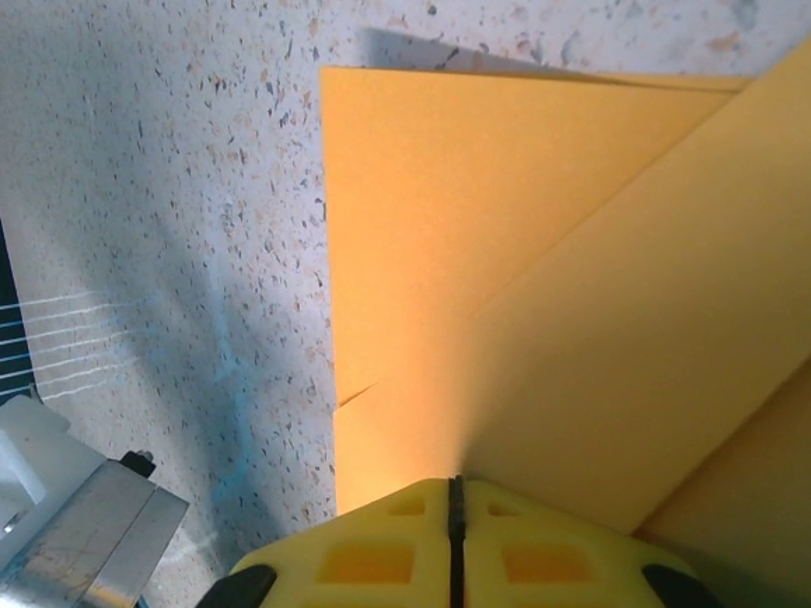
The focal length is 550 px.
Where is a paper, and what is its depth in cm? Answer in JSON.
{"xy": [626, 350], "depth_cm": 6.5}
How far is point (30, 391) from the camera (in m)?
0.556
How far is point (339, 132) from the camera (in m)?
0.095
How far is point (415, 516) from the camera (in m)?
0.076
